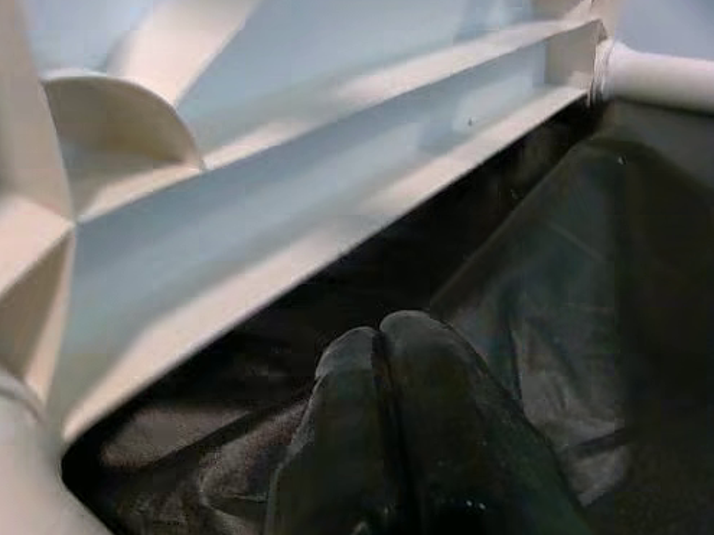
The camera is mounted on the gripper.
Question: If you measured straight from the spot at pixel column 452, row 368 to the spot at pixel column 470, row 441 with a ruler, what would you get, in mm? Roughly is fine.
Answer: about 12 mm

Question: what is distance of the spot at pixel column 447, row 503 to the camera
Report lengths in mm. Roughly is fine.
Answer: about 58 mm

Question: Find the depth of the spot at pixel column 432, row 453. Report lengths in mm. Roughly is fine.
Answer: about 62 mm

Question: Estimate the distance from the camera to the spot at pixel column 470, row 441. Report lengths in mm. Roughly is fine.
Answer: about 62 mm

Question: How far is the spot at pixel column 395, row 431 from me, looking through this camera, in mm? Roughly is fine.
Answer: about 67 mm

